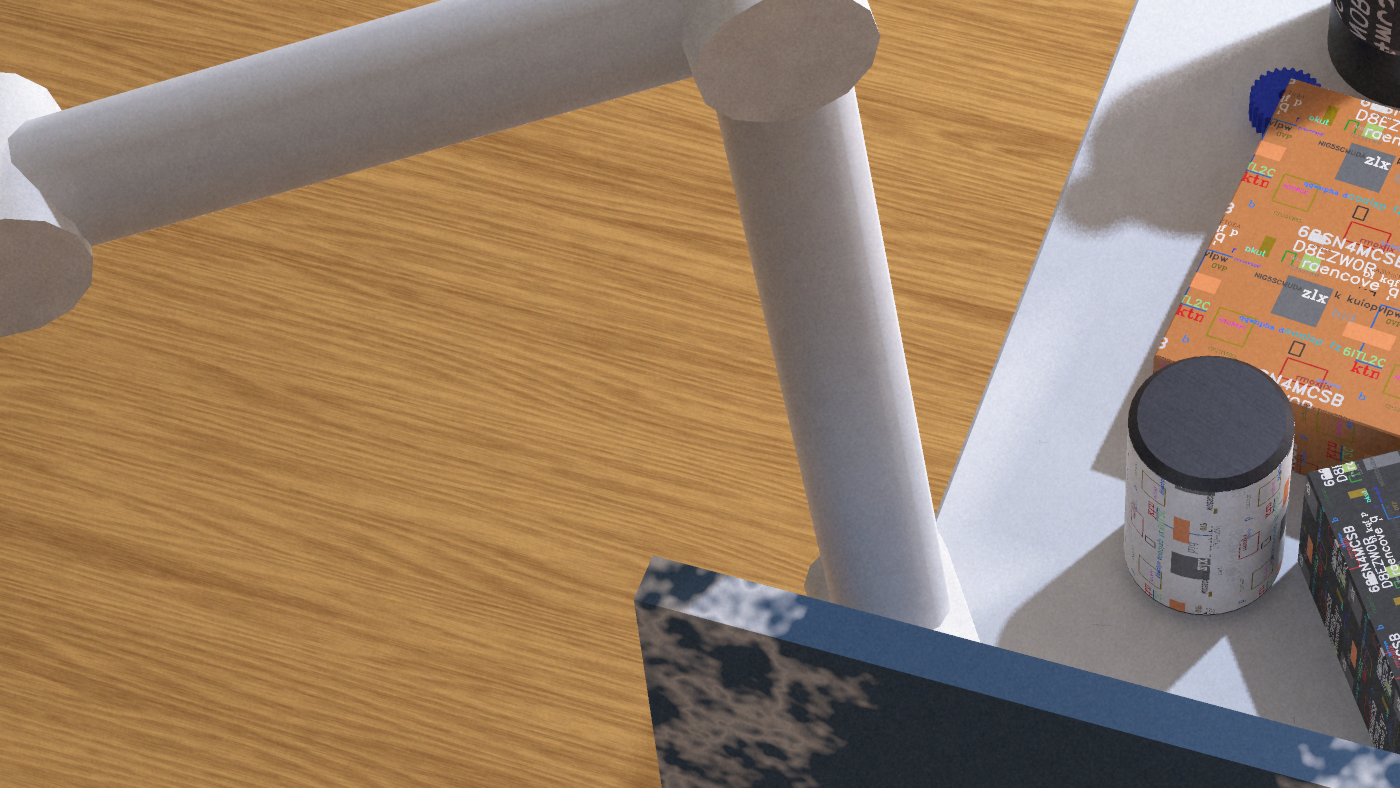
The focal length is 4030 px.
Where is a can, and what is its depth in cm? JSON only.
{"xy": [1207, 484], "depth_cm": 177.5}
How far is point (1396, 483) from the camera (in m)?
1.810
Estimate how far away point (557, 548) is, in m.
2.692
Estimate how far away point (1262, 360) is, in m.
1.876
